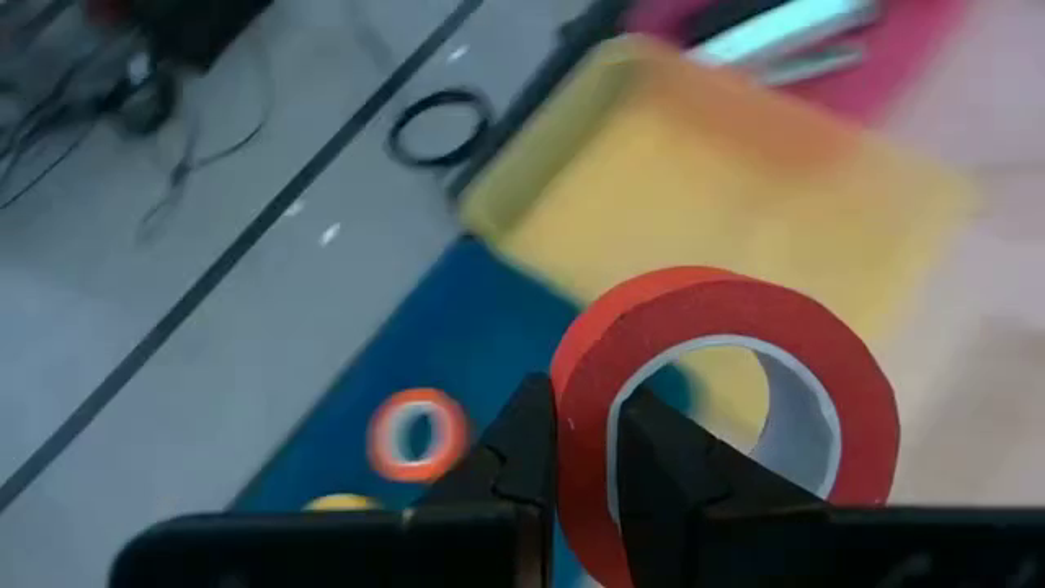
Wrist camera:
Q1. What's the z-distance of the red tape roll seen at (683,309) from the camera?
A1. Its depth is about 86 millimeters.

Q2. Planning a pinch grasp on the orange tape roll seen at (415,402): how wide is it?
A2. About 70 millimeters across.

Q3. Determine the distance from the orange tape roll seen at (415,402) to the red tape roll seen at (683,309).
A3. That's roughly 311 millimeters.

